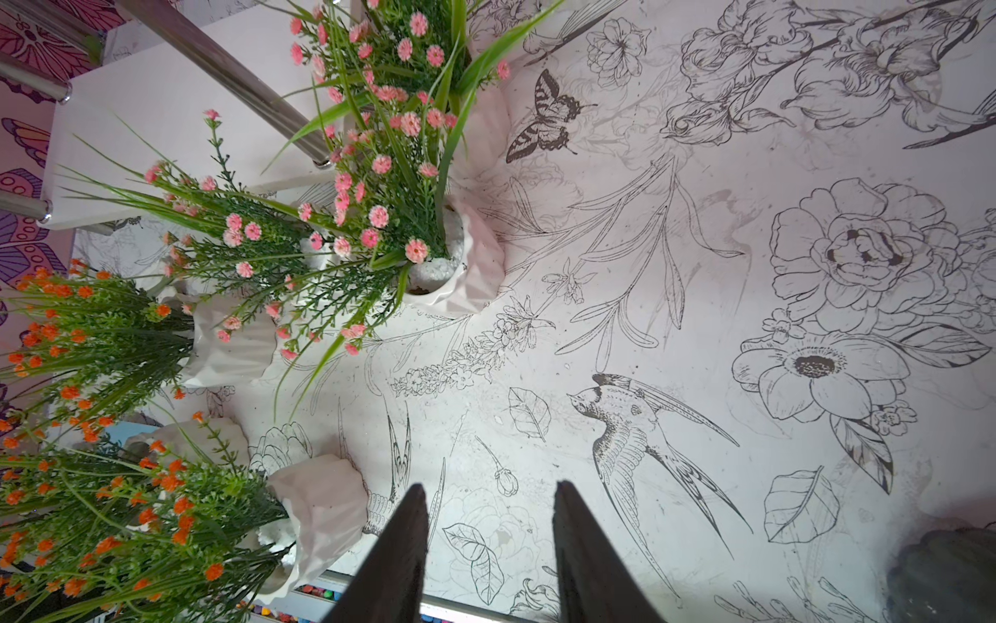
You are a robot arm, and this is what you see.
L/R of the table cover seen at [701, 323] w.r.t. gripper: Right.
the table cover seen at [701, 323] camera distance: 27.4 centimeters.
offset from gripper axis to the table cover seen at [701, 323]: 16.4 centimeters right, 4.6 centimeters down.
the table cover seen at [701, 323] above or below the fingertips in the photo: Above.
